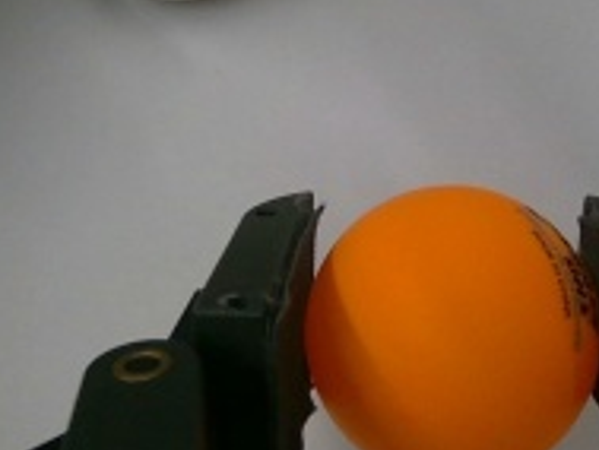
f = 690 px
**Question:** Looking at this photo, what's the depth of the orange ball at (x=448, y=331)?
**Answer:** ~7 centimeters.

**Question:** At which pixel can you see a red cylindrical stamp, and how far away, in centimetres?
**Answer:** Red cylindrical stamp not visible.

**Question:** By how much does the camera's distance to the spot at (x=68, y=280) exceed its distance to the spot at (x=534, y=429)?
**Answer:** ~10 centimeters.

